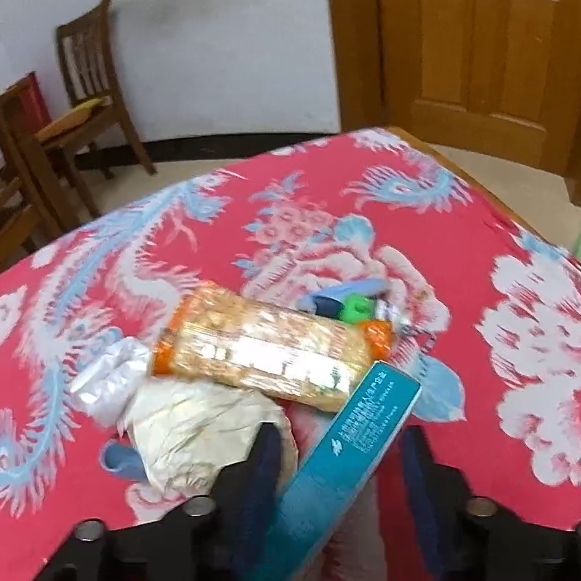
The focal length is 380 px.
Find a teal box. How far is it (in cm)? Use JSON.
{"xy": [310, 507], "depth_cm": 10.1}
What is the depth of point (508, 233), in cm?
24.0
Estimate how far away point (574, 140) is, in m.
1.112
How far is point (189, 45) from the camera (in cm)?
104.8
